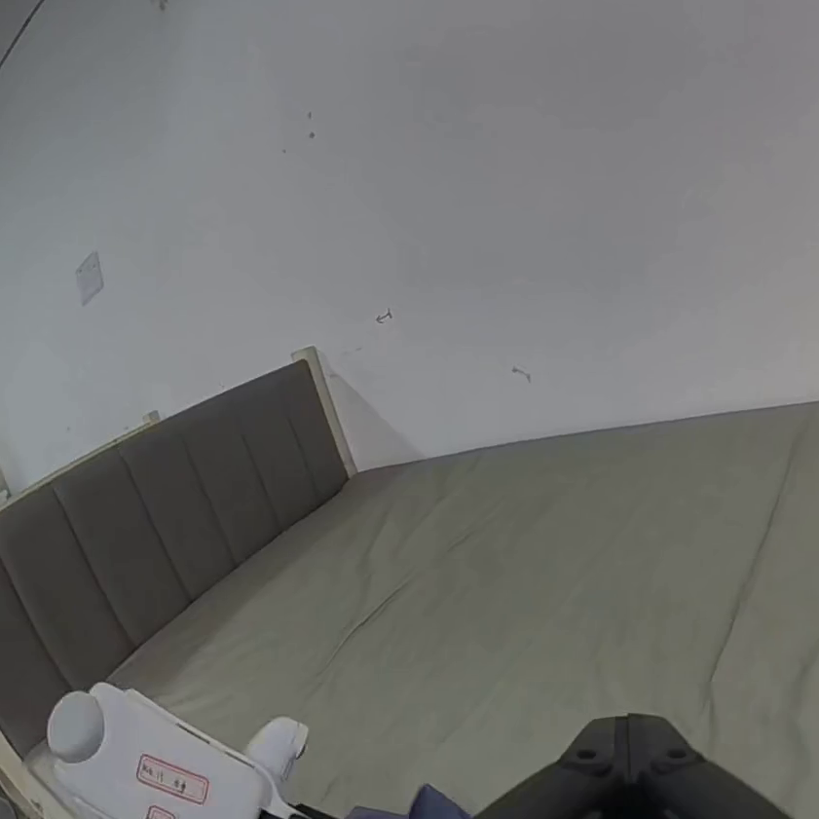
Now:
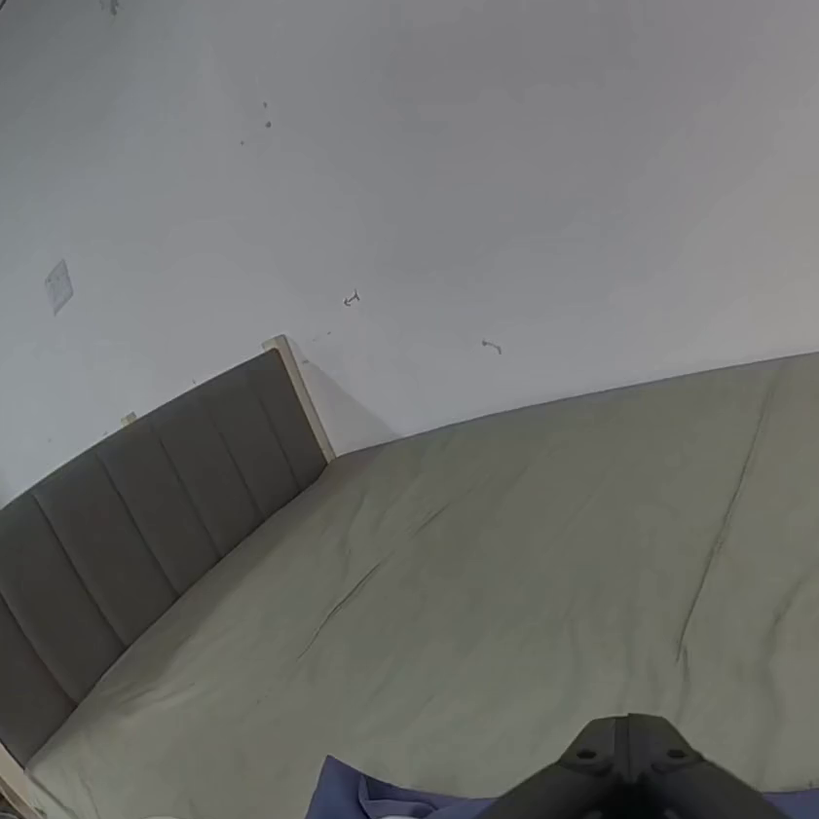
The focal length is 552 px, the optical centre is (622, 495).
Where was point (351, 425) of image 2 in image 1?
[375, 442]
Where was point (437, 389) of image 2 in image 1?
[464, 412]
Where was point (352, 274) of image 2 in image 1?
[386, 291]
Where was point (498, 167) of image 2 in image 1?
[539, 196]
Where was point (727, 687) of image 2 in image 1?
[753, 735]
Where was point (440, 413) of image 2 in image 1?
[466, 436]
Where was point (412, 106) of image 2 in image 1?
[456, 129]
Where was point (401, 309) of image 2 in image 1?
[434, 330]
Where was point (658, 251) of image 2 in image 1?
[693, 290]
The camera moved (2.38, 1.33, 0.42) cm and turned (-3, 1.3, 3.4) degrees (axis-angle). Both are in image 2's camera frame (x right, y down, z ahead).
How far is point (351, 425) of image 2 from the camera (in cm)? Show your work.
Same point in image 1: (375, 442)
Lens distortion: too large to triangulate
Depth ≈ 141.7 cm
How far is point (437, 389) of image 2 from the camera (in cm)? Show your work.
Same point in image 1: (464, 412)
Lens distortion: too large to triangulate
Depth ≈ 133.7 cm
